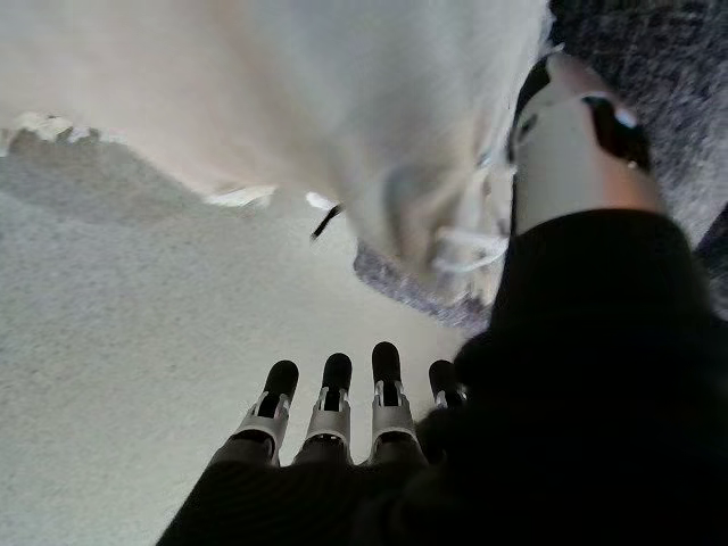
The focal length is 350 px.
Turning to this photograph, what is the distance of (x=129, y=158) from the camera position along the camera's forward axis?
0.303 m

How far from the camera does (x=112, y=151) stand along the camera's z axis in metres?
0.293

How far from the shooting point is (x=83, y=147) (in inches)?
10.98

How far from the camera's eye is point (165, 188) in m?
0.331

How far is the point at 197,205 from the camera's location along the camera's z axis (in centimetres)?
35.5
